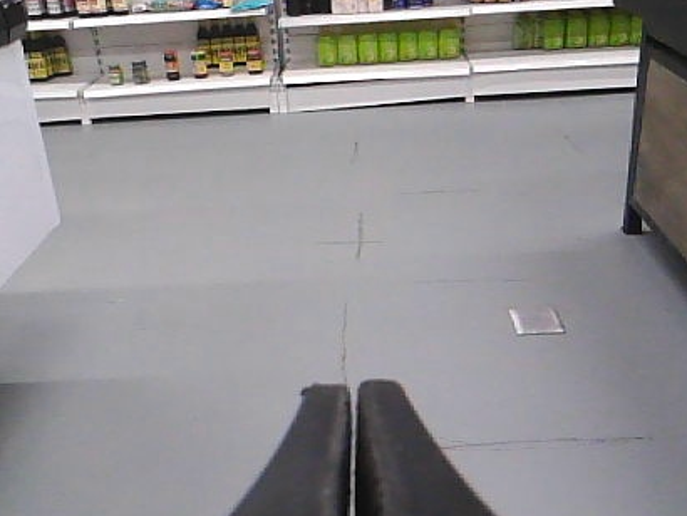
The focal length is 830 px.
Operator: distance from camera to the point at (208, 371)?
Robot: Approx. 192.7 centimetres.
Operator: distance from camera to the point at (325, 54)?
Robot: Approx. 402.4 centimetres.
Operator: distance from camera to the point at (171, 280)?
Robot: Approx. 236.8 centimetres.
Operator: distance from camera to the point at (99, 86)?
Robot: Approx. 404.3 centimetres.
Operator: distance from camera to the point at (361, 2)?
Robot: Approx. 383.5 centimetres.
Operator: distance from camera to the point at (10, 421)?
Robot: Approx. 179.8 centimetres.
